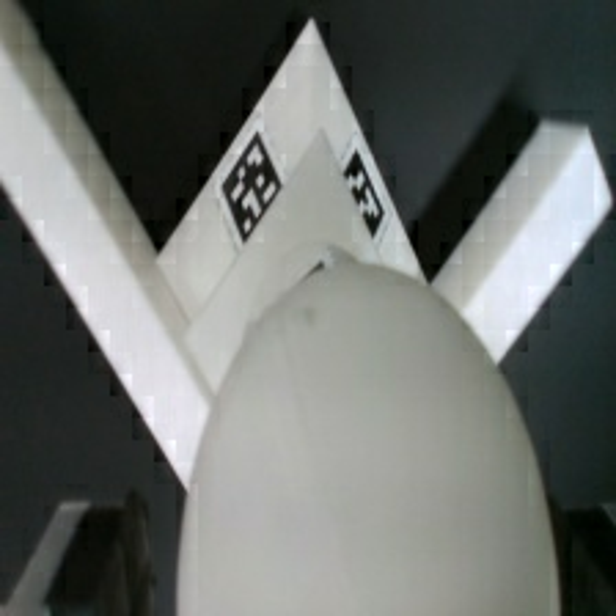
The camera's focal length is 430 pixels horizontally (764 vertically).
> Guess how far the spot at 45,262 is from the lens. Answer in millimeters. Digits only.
185
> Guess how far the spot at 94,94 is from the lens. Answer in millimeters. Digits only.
177
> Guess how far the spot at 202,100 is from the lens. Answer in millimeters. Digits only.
181
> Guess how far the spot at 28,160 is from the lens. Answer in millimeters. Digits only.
149
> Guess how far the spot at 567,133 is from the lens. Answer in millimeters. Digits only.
176
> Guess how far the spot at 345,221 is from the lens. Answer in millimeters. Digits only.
131
